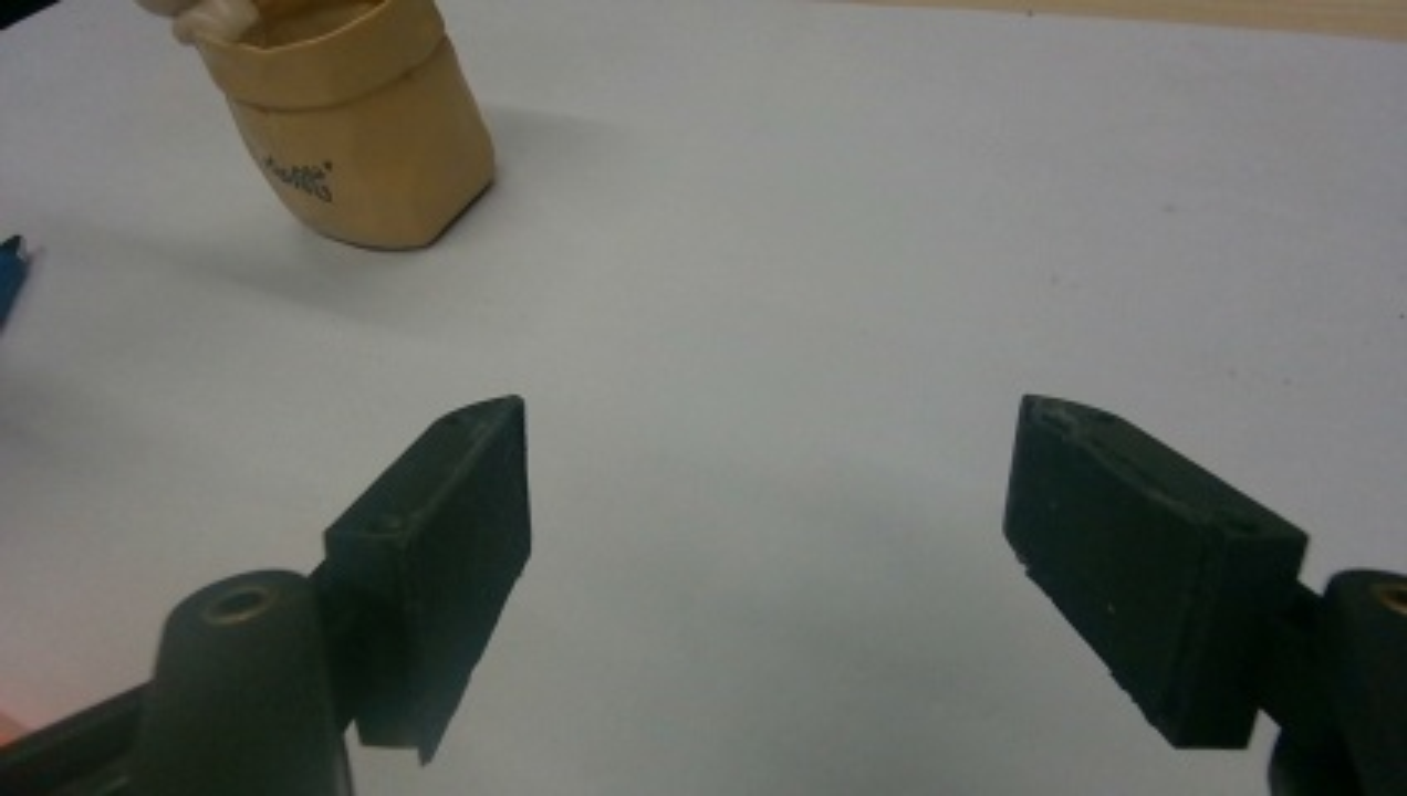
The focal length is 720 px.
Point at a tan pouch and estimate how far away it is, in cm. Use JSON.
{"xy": [360, 121], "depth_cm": 22.3}
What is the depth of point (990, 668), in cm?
14.9
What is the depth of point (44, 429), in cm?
22.9
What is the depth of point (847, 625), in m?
0.159
